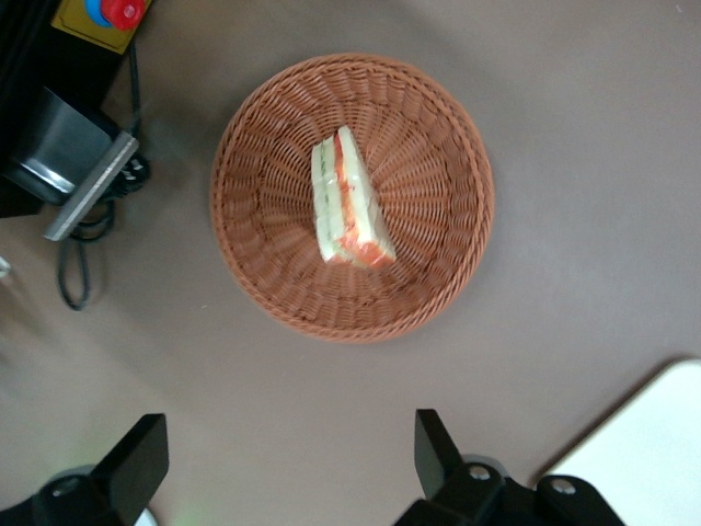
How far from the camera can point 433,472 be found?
0.12 meters

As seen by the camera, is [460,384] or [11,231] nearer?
[460,384]

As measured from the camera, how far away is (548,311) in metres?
0.48

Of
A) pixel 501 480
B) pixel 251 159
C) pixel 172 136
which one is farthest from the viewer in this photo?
pixel 172 136

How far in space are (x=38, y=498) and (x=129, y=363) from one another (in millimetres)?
538

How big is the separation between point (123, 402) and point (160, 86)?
42.4 centimetres

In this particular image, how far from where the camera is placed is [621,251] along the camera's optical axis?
0.46 meters

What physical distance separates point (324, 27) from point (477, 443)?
1.698 ft

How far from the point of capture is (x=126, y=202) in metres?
0.52

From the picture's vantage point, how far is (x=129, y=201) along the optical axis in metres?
0.52

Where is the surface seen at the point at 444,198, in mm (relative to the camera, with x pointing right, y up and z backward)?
(98, 76, -461)

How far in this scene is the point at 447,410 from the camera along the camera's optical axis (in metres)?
0.53

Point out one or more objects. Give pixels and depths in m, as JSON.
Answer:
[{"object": "basket", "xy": [438, 132], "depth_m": 0.430}, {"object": "tray", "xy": [657, 449], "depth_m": 0.499}]

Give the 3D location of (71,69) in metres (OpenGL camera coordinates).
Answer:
(-0.286, 0.202, -0.428)

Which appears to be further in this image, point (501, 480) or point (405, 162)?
point (405, 162)

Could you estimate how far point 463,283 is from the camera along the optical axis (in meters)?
0.43

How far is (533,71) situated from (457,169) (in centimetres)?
12.6

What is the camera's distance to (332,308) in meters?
0.48
